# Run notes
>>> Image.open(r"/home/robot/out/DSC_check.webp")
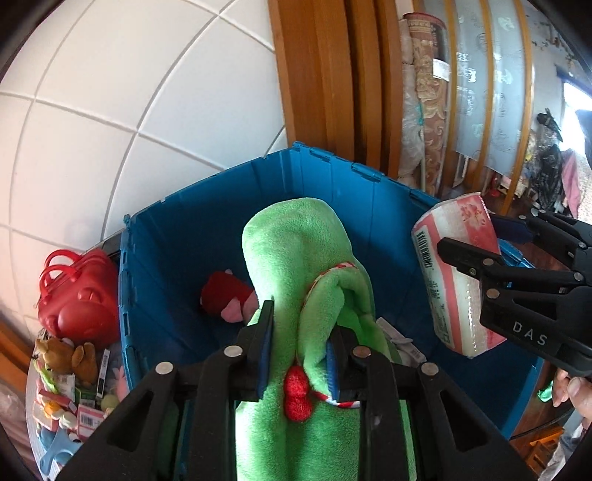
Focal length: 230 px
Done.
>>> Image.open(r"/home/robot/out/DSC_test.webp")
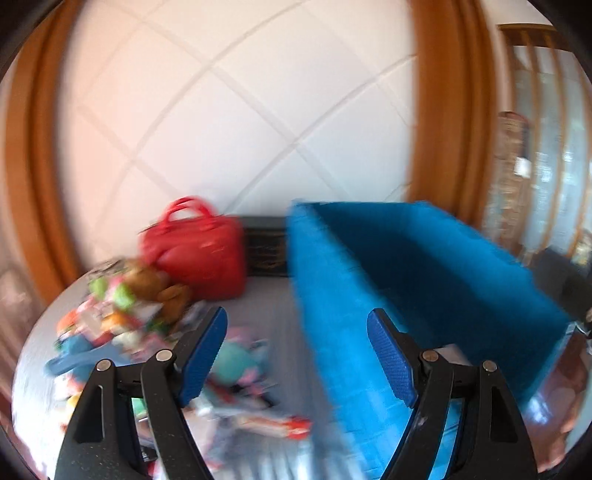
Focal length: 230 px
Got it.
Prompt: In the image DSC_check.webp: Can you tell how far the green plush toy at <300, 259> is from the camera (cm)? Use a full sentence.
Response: The green plush toy at <300, 259> is at a depth of 12.3 cm.

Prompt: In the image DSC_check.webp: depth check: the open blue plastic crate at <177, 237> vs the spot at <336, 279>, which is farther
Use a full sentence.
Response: Looking at the open blue plastic crate at <177, 237> and the spot at <336, 279>, the one further back is the open blue plastic crate at <177, 237>.

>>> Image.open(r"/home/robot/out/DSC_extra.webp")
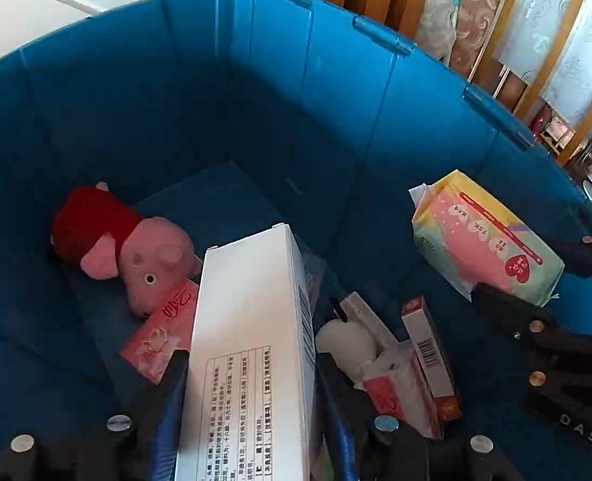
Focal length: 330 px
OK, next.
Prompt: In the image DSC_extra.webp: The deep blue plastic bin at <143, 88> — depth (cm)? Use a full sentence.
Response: The deep blue plastic bin at <143, 88> is at a depth of 32.3 cm.

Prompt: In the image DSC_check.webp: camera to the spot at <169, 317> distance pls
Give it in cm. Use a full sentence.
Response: The camera depth at the spot at <169, 317> is 28.7 cm.

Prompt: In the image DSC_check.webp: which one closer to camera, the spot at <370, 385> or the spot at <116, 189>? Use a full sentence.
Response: Looking at the spot at <370, 385> and the spot at <116, 189>, what sits nearer the lens is the spot at <370, 385>.

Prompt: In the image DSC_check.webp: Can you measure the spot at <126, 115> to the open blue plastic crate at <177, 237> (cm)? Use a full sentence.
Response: Between the spot at <126, 115> and the open blue plastic crate at <177, 237>, the distance is 36.1 cm.

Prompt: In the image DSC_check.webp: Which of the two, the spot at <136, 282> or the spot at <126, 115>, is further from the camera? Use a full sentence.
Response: Between the spot at <136, 282> and the spot at <126, 115>, the more distant from the lens is the spot at <126, 115>.

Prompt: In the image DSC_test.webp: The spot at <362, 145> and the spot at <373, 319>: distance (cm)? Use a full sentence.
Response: The Euclidean distance from the spot at <362, 145> to the spot at <373, 319> measures 72.6 cm.

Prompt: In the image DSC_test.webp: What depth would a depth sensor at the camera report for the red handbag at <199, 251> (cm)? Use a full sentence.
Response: The range from the camera to the red handbag at <199, 251> is 51.2 cm.

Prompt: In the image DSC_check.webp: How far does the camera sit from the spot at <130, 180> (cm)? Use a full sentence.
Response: The camera is separated from the spot at <130, 180> by 47.6 cm.

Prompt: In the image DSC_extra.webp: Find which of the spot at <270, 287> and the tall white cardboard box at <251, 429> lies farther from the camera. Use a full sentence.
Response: Between the spot at <270, 287> and the tall white cardboard box at <251, 429>, the one lying at greater depth is the spot at <270, 287>.

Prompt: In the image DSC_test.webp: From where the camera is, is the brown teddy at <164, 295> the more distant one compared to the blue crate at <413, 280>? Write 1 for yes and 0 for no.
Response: 0

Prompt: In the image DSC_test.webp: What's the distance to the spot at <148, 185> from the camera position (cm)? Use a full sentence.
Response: The spot at <148, 185> appears at a camera distance of 64.0 cm.

